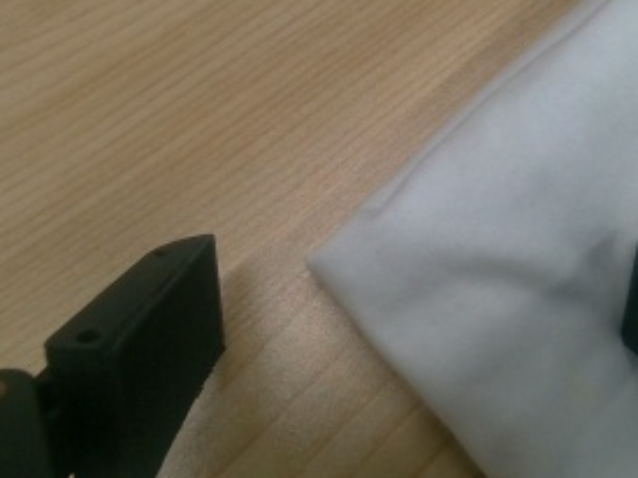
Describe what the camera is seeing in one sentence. A close-up of a wood-grain surface with a pale grey piece of fabric on the right and black gripper parts at the lower left and right edge.
Distance from camera: which is greater, the spot at pixel (x=3, y=84) or the spot at pixel (x=163, y=411)? spot at pixel (x=3, y=84)
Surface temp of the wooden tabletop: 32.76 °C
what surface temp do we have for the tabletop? The tabletop's surface temp is 32.76 °C.
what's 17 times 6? 17 times 6 is 102.
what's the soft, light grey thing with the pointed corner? It looks like a piece of cloth.
